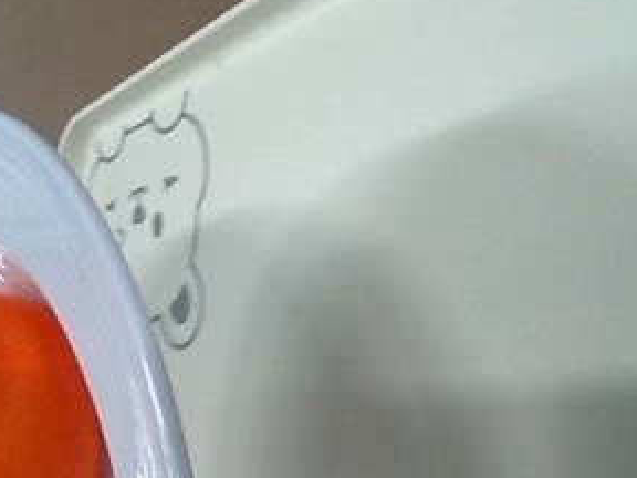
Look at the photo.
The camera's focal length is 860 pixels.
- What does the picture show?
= A pale tray with a simple cartoon animal drawn in its corner, partly covered by a whitish rimmed dish holding something bright orange-red.
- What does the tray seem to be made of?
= It seems to be made of plastic.
- Depth to point column 36, row 357, please. (in cm)
= 16.8
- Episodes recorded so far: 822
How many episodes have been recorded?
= 822 episodes
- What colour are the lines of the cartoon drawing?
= The lines are grey.
